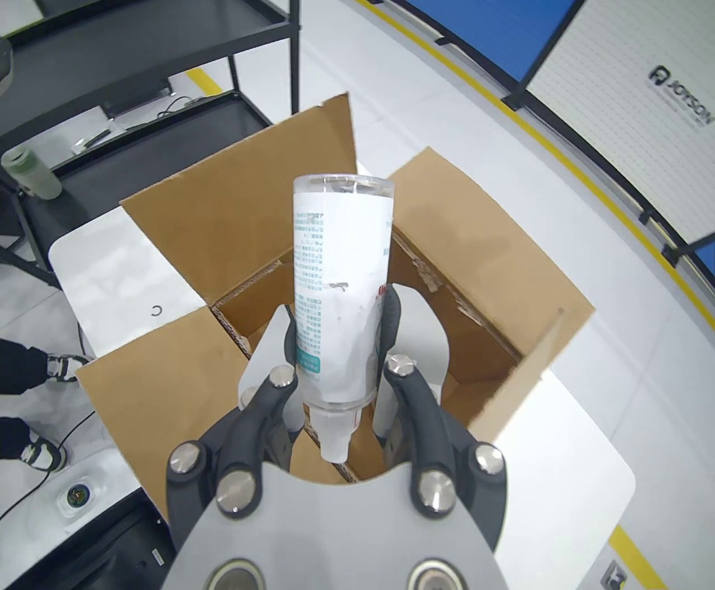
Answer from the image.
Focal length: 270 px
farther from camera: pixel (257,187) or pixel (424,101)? Pixel (424,101)
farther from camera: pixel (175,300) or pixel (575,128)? Pixel (575,128)
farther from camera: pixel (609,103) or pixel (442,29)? Pixel (442,29)
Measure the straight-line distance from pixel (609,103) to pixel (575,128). 0.23 metres
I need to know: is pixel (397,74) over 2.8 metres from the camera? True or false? False
